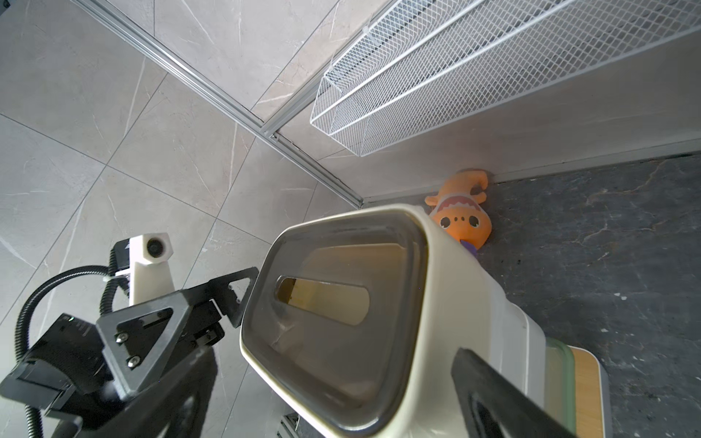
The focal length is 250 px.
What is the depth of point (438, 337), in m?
0.110
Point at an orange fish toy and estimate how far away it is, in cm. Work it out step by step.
Location: (458, 213)
Endpoints: (444, 183), (491, 223)
Apparent size = √((491 − 444)² + (223 − 183)²) = 62 px
True size ≈ 13.1 cm
Depth = focal length × true size / apparent size = 250 × 13.1 / 62 = 52.8 cm
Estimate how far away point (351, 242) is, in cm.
15.5
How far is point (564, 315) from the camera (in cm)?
39.4
